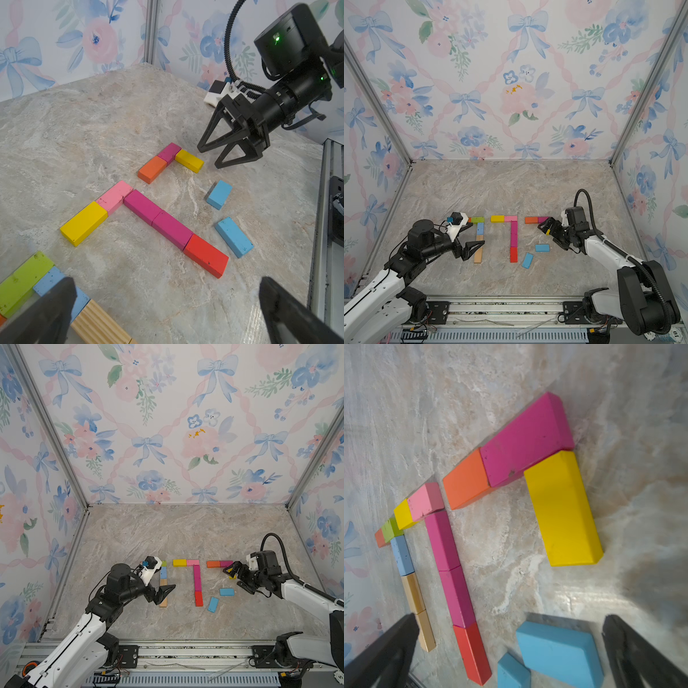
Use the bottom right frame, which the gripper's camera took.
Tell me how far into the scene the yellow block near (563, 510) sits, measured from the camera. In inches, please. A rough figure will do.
4
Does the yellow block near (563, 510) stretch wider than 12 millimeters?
yep
